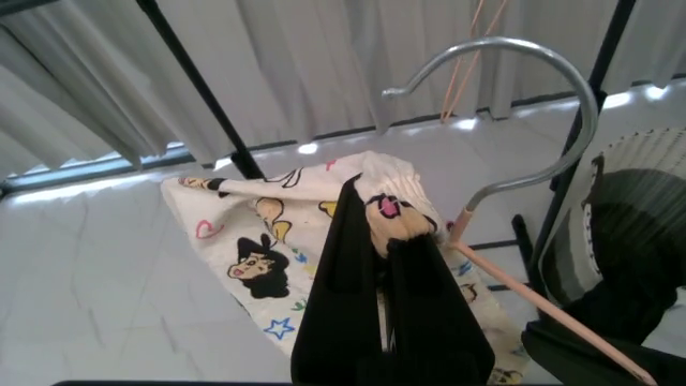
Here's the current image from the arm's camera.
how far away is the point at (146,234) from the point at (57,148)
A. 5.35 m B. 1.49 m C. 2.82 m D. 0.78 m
D. 0.78 m
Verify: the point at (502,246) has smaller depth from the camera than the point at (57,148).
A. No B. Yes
B. Yes
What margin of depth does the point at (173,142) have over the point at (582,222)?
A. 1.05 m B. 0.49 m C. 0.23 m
A. 1.05 m
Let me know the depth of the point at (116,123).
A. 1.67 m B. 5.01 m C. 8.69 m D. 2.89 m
A. 1.67 m
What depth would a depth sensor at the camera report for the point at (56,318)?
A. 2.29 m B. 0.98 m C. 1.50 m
C. 1.50 m
